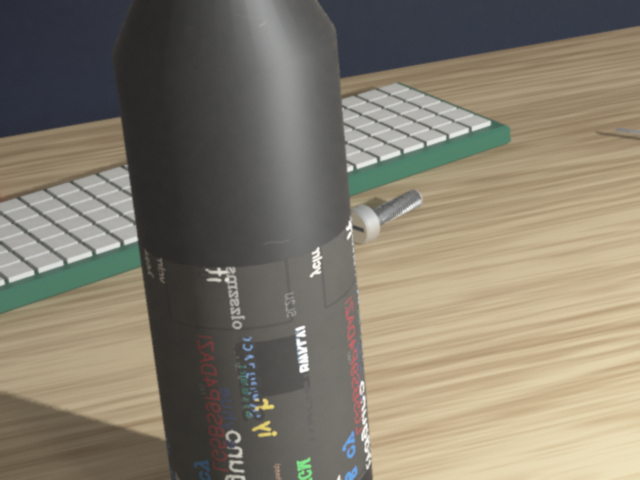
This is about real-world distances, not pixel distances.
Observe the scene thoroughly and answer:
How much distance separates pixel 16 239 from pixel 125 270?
0.074 m

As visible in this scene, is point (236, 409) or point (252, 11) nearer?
point (252, 11)

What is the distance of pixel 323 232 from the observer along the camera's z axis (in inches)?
26.48

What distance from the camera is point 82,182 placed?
1.129m

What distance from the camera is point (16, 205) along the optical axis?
1.102 m

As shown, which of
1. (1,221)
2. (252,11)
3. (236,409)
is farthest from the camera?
(1,221)

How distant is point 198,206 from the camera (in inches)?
25.74

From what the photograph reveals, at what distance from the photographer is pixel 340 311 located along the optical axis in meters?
0.692

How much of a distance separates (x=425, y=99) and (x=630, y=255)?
0.879 feet

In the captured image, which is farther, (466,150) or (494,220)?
(466,150)

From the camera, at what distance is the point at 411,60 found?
146.22 inches

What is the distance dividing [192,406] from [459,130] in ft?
1.653

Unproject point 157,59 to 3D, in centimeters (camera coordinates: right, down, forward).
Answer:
(-6.1, -6.7, 63.8)

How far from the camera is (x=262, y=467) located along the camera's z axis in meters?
0.699

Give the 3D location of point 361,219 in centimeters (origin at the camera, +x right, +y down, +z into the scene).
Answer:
(2.5, -1.2, 103.3)

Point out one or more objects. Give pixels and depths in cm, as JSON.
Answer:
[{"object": "bolt", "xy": [381, 215], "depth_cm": 104.6}]

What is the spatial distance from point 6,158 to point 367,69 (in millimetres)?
2495

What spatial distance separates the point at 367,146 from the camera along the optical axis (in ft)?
3.758
